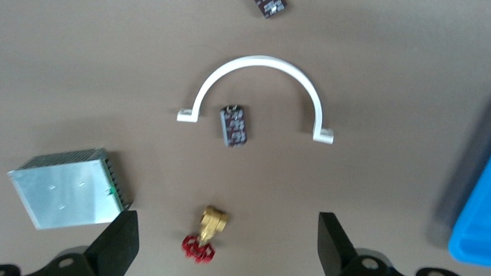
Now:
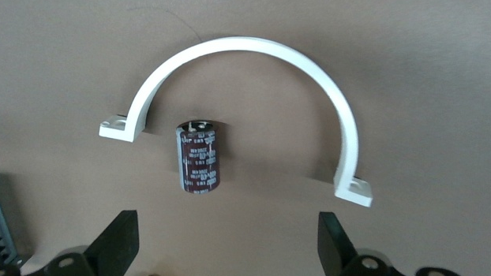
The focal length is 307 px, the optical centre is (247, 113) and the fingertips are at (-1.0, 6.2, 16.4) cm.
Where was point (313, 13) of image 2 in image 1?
[290, 39]
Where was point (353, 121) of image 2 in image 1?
[318, 98]
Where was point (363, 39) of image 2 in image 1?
[319, 50]
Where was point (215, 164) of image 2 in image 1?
[244, 129]
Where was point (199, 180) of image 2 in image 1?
[236, 139]
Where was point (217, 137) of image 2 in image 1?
[244, 113]
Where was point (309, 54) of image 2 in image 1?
[290, 61]
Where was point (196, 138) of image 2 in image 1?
[233, 115]
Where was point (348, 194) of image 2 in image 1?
[320, 138]
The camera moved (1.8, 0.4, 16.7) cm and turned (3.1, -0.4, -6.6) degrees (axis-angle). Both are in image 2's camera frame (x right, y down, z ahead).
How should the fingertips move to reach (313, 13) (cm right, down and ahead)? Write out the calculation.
Same point in image 1: (290, 39)
Lens distortion: small
Corrected for the turn = (290, 39) rotated by (-3.1, 0.4, 6.6) degrees = (299, 62)
Disparity in y = 62 - 13 = 49 px
Pixels from centre = 62 - 113 = -51 px
Depth = (focal length * move down - pixels from centre * move ahead) / disparity = (307 * 0.4 - (-51) * 16.7) / 49 = (122.8 - (-851.7)) / 49 = 974.5 / 49 = 19.9 cm
Right of the camera = (x - centre x) * depth / focal length = (313 - 247) * 19.9 / 307 = 4.3 cm
Down from the camera = (y - centre y) * depth / focal length = (13 - 113) * 19.9 / 307 = -6.5 cm
From the fingertips = (right, down, depth) - fingertips = (4.3, -6.5, 19.9) - (-1.0, 6.2, 16.4) = (5.3, -12.7, 3.5) cm
If I closed now, would that point be between the fingertips? no
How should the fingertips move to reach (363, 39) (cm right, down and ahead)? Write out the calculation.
Same point in image 1: (319, 50)
Lens distortion: small
Corrected for the turn = (319, 50) rotated by (-3.1, 0.4, 6.6) degrees = (326, 76)
Disparity in x = 326 - 363 = -37 px
Pixels from centre = 326 - 247 = 79 px
Depth = (focal length * move right - pixels from centre * move ahead) / disparity = (307 * 1.8 - 79 * 16.7) / (-37) = (552.6 - 1319.3) / (-37) = -766.7 / (-37) = 20.7 cm
Right of the camera = (x - centre x) * depth / focal length = (363 - 247) * 20.7 / 307 = 7.8 cm
Down from the camera = (y - centre y) * depth / focal length = (39 - 113) * 20.7 / 307 = -5.0 cm
From the fingertips = (right, down, depth) - fingertips = (7.8, -5.0, 20.7) - (-1.0, 6.2, 16.4) = (8.8, -11.2, 4.3) cm
If I closed now, would that point be between the fingertips? no
